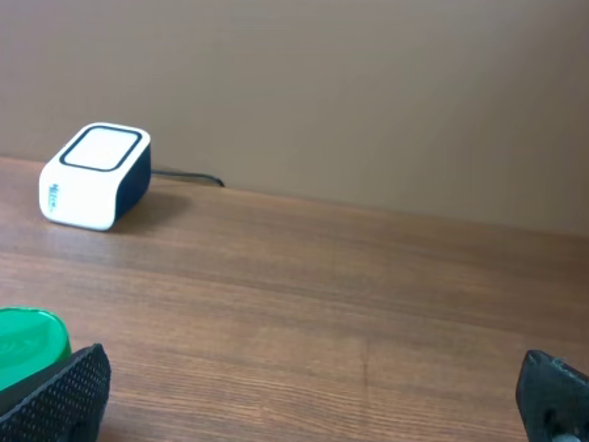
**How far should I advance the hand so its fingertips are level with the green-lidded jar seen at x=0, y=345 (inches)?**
Approx. 3.7 inches.

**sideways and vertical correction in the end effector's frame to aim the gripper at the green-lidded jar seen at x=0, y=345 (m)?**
Move the gripper 0.158 metres to the left and 0.078 metres down.

